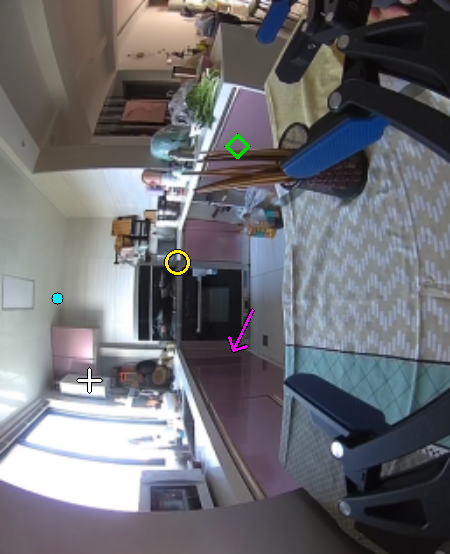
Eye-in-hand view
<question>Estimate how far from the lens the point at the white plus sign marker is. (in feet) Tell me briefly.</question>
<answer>About 7.2 feet from the camera.</answer>
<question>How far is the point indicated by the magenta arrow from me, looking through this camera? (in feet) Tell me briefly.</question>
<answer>The depth is 8.2 feet.</answer>
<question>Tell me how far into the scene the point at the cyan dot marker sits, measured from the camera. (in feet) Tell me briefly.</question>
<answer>8.4 feet from the camera.</answer>
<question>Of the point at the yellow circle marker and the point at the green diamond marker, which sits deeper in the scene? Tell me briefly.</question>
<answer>I think the point at the yellow circle marker.</answer>
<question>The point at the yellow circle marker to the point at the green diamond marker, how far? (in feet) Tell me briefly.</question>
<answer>roughly 5.3 feet</answer>
